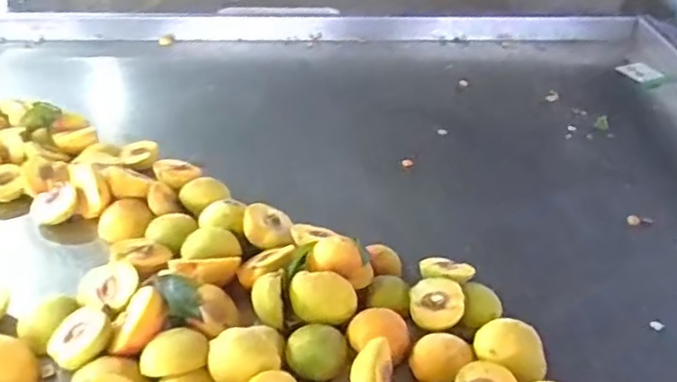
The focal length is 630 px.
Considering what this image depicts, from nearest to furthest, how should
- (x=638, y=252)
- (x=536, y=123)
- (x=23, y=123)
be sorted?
1. (x=638, y=252)
2. (x=23, y=123)
3. (x=536, y=123)

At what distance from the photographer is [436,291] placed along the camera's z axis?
0.65 m

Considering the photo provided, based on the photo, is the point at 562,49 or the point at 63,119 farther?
the point at 562,49

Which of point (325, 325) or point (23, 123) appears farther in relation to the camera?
point (23, 123)

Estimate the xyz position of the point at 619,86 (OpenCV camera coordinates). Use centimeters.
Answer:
(45.8, -16.9, 102.4)

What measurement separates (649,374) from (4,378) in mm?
588

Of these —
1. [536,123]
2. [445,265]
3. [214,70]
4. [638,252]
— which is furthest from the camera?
[214,70]

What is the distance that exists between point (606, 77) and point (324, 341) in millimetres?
730

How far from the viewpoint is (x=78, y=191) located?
76.6cm

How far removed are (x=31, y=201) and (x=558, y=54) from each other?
0.97m

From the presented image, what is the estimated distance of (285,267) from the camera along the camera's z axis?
656 millimetres

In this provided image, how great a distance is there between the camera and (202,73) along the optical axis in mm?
1212

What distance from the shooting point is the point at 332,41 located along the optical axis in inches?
50.19

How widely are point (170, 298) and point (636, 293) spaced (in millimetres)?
494

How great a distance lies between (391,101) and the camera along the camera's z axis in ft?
3.54

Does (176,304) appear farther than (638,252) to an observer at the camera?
No

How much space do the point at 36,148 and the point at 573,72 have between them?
86.5cm

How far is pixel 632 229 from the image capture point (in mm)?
786

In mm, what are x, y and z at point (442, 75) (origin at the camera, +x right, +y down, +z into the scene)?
(189, -210, 1145)

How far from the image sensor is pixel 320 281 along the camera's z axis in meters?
0.60

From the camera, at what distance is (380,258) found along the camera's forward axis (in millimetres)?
677

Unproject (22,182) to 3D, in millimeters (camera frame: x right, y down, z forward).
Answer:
(-401, -11, 800)

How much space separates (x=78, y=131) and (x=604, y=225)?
2.363ft
